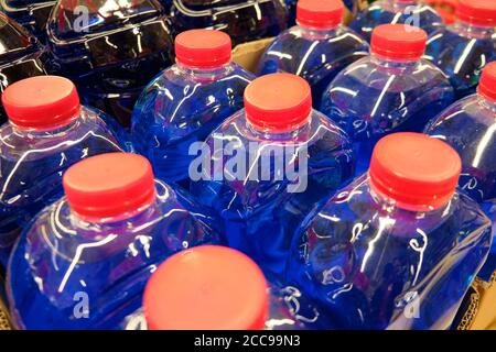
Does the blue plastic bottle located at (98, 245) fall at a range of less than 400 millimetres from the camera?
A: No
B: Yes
B
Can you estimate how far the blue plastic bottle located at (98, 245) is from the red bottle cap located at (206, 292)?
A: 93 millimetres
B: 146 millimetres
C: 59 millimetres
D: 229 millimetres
C
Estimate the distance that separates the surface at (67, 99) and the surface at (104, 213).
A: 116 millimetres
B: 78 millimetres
B
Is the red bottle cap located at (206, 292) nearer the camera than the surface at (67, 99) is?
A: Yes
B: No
A
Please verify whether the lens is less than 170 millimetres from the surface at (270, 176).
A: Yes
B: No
B
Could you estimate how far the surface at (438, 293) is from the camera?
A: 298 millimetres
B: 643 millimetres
A
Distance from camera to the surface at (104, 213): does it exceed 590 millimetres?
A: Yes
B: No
B
